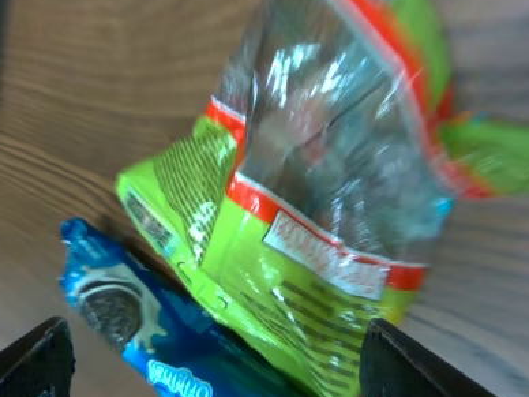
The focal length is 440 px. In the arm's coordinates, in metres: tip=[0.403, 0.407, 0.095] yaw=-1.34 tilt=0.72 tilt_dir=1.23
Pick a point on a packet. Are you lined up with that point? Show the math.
Packet: at (220, 386)
Spot straight below the gripper: (336, 272)
Error right in the image: about -0.044 m
Error up in the image: about -0.052 m
Image right, in the arm's axes = (cos(yaw), sin(yaw)) = (cos(-1.34), sin(-1.34)) = (0.229, -0.973)
Image up, in the arm's axes = (-sin(yaw), cos(yaw)) = (0.973, 0.229)
Move = error right * image right + error up * image up = -0.044 * (0.229, -0.973) + (-0.052) * (0.973, 0.229) = (-0.061, 0.031) m
New position = tip + move = (0.403, 0.407) + (-0.061, 0.031) = (0.342, 0.438) m
Distance to move = sqrt((-0.061)^2 + 0.031^2) = 0.068 m
Lined up (within 0.02 m)? 0.068 >= 0.02, so no
